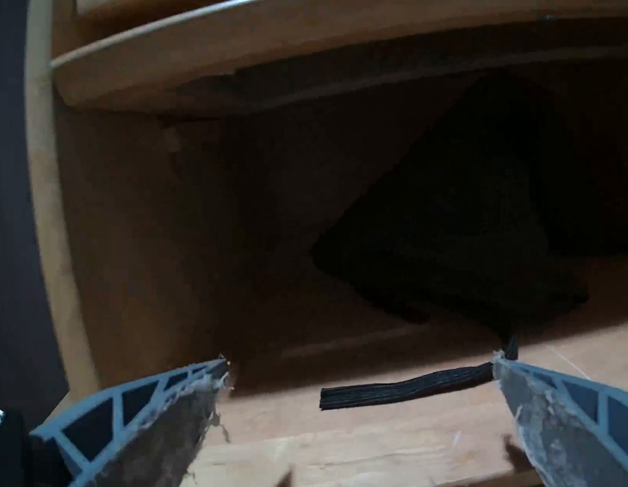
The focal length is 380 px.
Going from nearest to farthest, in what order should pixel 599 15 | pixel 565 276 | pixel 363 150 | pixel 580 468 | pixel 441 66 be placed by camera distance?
pixel 580 468 < pixel 599 15 < pixel 565 276 < pixel 441 66 < pixel 363 150

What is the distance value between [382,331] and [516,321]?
0.253 feet

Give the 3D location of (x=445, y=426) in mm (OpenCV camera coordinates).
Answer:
(53, 76, 145)

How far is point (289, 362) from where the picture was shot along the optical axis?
21.6 cm

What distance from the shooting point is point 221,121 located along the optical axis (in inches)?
12.89

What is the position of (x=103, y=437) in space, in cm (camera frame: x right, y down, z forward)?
(-4.4, 3.9, 7.5)

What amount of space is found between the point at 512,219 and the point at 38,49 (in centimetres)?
24.1

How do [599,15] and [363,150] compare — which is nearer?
[599,15]

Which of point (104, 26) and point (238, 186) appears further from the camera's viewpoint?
point (238, 186)

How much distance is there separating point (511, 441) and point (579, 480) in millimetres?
78

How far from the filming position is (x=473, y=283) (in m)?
0.20

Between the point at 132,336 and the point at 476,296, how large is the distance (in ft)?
0.56

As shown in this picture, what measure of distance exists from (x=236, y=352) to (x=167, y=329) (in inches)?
2.37

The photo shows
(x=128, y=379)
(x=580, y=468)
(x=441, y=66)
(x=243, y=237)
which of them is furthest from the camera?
(x=243, y=237)

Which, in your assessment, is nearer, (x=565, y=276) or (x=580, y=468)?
(x=580, y=468)

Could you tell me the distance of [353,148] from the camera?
17.12 inches

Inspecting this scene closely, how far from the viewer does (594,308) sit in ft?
0.61

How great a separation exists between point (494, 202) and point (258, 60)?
0.15m

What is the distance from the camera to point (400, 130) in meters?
0.42

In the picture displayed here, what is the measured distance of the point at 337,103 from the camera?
1.388 ft

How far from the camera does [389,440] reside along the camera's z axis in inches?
5.77

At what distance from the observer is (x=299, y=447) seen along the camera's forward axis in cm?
15.6

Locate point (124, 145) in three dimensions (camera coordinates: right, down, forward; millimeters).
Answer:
(-91, -47, 183)
